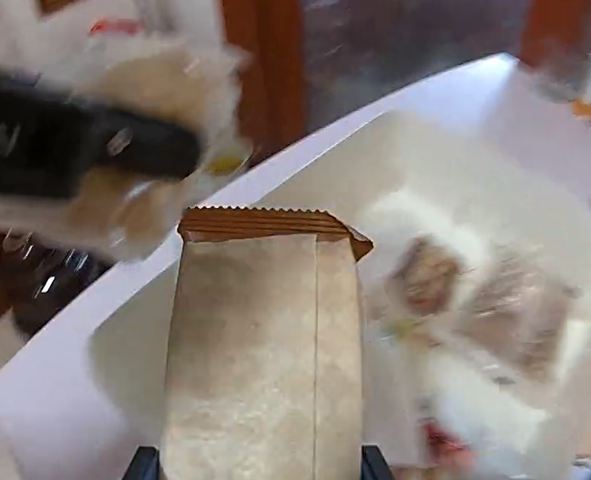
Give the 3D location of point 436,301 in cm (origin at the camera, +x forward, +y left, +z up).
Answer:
(30.8, -10.3, -4.1)

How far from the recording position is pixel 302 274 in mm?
126

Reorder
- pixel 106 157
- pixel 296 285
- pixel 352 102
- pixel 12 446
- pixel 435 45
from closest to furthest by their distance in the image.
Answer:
pixel 106 157
pixel 296 285
pixel 12 446
pixel 435 45
pixel 352 102

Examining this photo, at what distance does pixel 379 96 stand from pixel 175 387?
1.017 metres

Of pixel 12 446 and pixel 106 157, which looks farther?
pixel 12 446

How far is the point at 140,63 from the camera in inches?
4.90

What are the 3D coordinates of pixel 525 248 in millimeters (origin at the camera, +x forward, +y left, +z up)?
(333, -191, 2)

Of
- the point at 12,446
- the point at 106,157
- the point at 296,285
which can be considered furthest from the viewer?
the point at 12,446

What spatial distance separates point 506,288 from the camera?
0.282 m

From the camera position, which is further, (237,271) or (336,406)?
(237,271)

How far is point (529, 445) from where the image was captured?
245 millimetres

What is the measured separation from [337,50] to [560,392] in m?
0.952

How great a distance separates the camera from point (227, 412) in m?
0.104

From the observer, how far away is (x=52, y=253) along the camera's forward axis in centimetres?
96.6

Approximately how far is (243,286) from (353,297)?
0.031m

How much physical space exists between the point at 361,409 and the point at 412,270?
0.221 m

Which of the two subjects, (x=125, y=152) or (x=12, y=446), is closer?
(x=125, y=152)

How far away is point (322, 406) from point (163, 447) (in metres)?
0.043

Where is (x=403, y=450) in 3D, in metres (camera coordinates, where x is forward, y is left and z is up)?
(0.201, -0.057, -0.104)

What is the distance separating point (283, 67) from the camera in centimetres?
116.7

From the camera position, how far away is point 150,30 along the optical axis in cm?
120.2

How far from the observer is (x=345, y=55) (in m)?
1.014

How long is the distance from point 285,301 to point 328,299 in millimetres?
12
